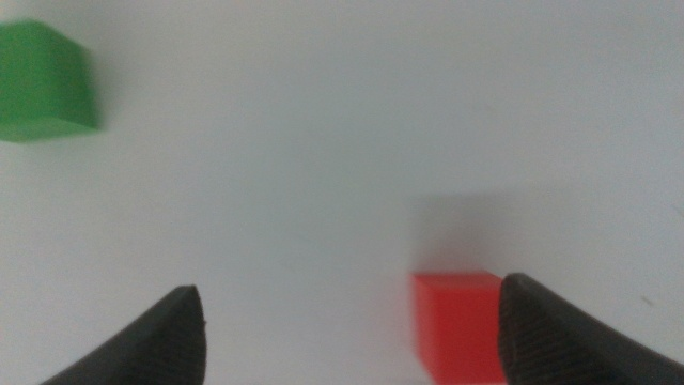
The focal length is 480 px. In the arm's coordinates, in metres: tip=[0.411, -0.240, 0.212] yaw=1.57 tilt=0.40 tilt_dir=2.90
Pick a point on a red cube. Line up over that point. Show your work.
Red cube: pixel (456, 297)
Spot straight below the gripper: (321, 249)
Offset right in the picture ≈ 0.061 m
Offset up in the picture ≈ -0.018 m
Picture right, in the arm's axes = (cos(yaw), sin(yaw)) = (cos(1.57), sin(1.57)) = (0.001, 1.000)
Picture up, in the arm's axes = (-sin(yaw), cos(yaw)) = (-1.000, 0.001)
Move = offset right × picture right + offset up × picture up = 0.061 × (0.001, 1.000) + (-0.018) × (-1.000, 0.001) = (0.018, 0.061) m
New position = tip + move = (0.411, -0.240) + (0.018, 0.061) = (0.429, -0.179) m
Length of the move = √(0.018² + 0.061²) = 0.064 m
Lined up to begin with (within 0.02 m)? 0.064 ≥ 0.02, so no
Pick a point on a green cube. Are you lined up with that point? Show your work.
Green cube: pixel (46, 91)
Spot straight below the gripper: (321, 249)
Offset right in the picture ≈ -0.140 m
Offset up in the picture ≈ 0.091 m
Picture right, in the arm's axes = (cos(yaw), sin(yaw)) = (cos(1.57), sin(1.57)) = (0.001, 1.000)
Picture up, in the arm's axes = (-sin(yaw), cos(yaw)) = (-1.000, 0.001)
Move = offset right × picture right + offset up × picture up = -0.140 × (0.001, 1.000) + 0.091 × (-1.000, 0.001) = (-0.091, -0.140) m
New position = tip + move = (0.411, -0.240) + (-0.091, -0.140) = (0.320, -0.380) m
Length of the move = √((-0.091)² + (-0.140)²) = 0.167 m
Lined up (within 0.02 m)? 0.167 ≥ 0.02, so no
